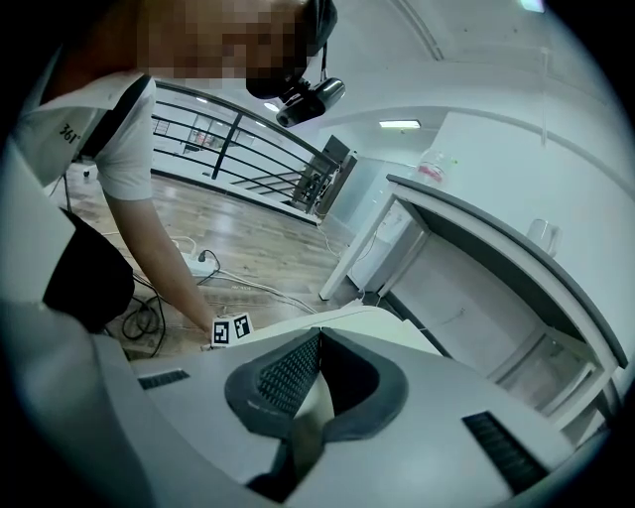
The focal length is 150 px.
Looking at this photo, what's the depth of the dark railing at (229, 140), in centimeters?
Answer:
134.8 cm
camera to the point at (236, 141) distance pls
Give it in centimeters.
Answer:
151.2 cm
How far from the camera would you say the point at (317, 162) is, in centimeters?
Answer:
216.4 cm
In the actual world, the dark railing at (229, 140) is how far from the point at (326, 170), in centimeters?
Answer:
141.9 cm
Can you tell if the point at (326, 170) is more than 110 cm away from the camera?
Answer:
yes
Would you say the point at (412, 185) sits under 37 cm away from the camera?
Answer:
no
